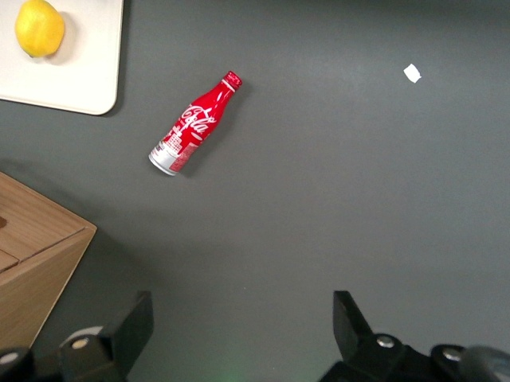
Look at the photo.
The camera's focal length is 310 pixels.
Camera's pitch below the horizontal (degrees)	79 deg
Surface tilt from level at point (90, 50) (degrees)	1 deg
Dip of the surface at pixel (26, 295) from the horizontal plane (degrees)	89 deg
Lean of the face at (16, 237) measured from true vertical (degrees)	0 deg
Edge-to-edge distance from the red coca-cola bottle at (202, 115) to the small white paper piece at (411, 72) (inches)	10.6 inches
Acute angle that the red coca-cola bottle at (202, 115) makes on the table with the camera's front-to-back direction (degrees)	42 deg
